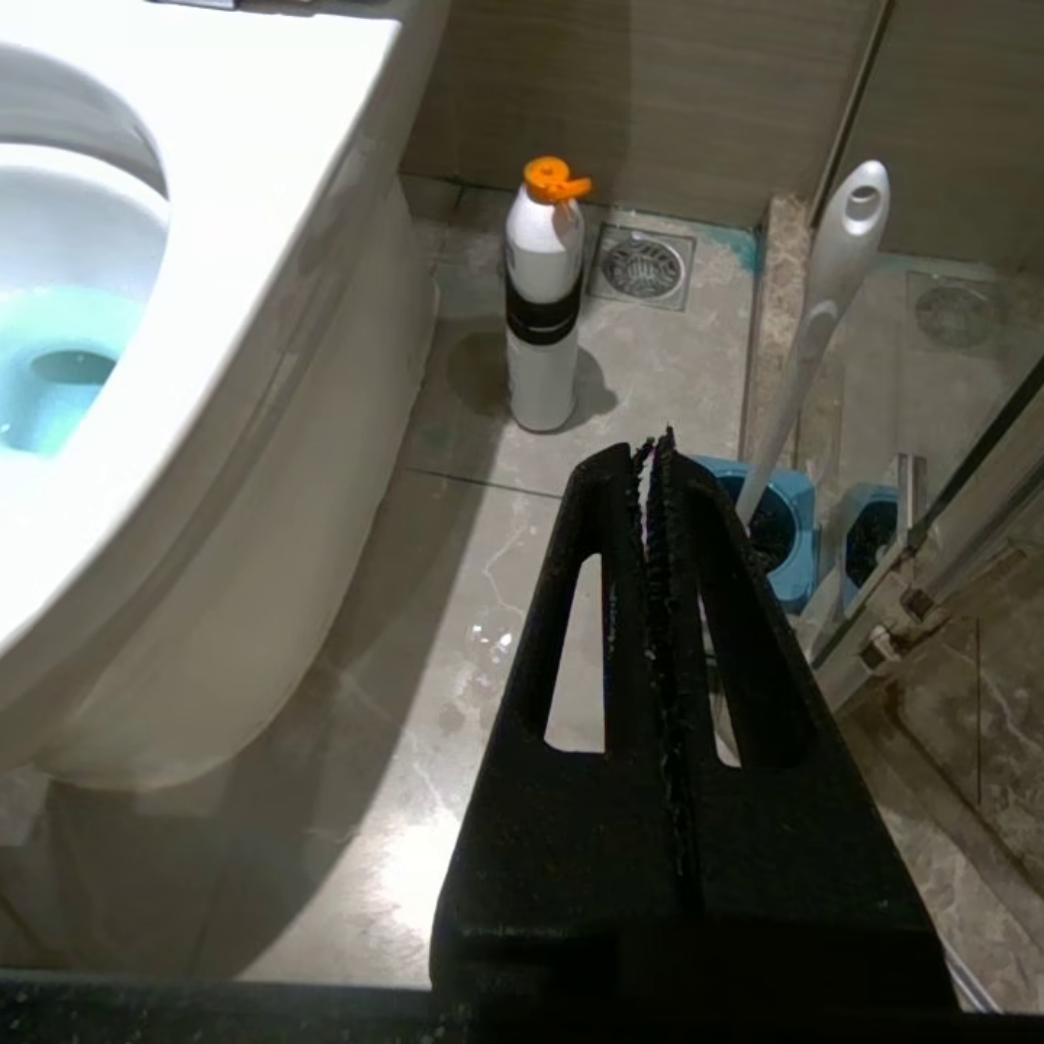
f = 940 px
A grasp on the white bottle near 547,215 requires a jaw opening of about 2 in.
